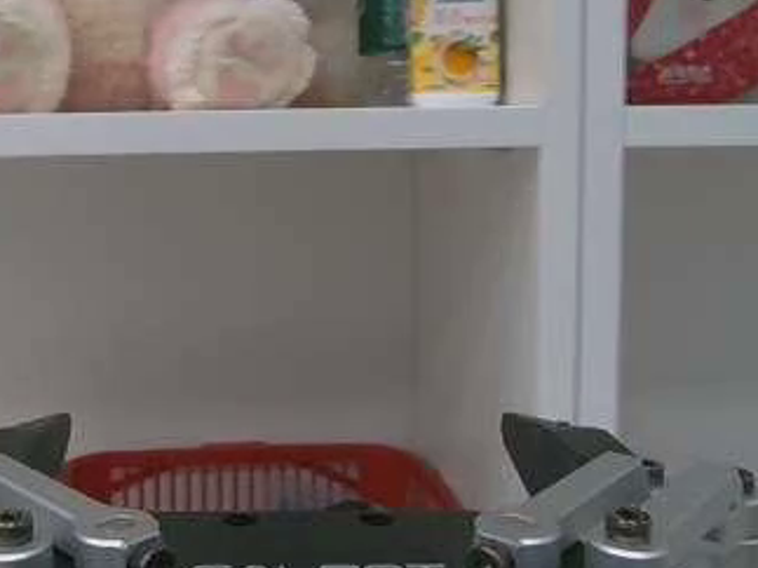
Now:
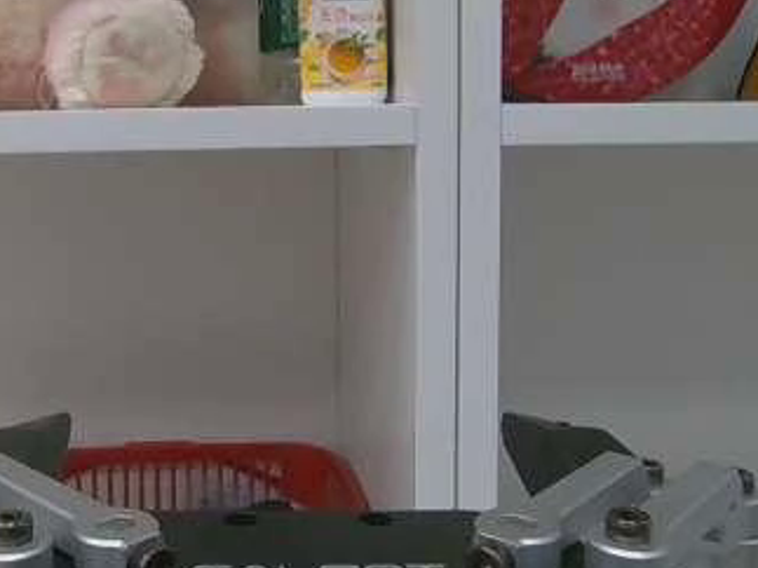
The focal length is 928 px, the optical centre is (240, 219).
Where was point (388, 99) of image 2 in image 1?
[500, 101]
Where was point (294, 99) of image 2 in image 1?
[401, 101]
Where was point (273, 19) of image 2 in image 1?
[375, 21]
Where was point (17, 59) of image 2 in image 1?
[120, 60]
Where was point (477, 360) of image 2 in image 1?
[597, 360]
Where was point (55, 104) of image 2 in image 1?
[166, 105]
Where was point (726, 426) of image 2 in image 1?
out of view
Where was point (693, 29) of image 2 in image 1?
out of view
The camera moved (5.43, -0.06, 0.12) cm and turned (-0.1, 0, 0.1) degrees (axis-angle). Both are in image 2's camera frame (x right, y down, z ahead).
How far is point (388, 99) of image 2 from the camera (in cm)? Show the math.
Same point in image 1: (500, 101)
Lens distortion: small
Without the rotation = (500, 101) rotated by (0.1, 0, -0.1) degrees = (500, 99)
Parallax in x = 500 − 388 = 112 px
Pixels from centre = 500 − 240 = 260 px
Depth = (focal length × move right − pixels from centre × move ahead) / parallax = (928 × 5.43 − 260 × 0.12) / 112 = (5039.04 − 31.2) / 112 = 5007.84 / 112 = 44.7 cm
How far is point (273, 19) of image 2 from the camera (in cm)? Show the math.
Same point in image 1: (375, 21)
Lens distortion: small
Without the rotation = (375, 21) rotated by (0.1, 0, -0.1) degrees = (375, 19)
Parallax in x = 375 − 273 = 102 px
Pixels from centre = 375 − 240 = 135 px
Depth = (focal length × move right − pixels from centre × move ahead) / parallax = (928 × 5.43 − 135 × 0.12) / 102 = (5039.04 − 16.2) / 102 = 5022.84 / 102 = 49.2 cm
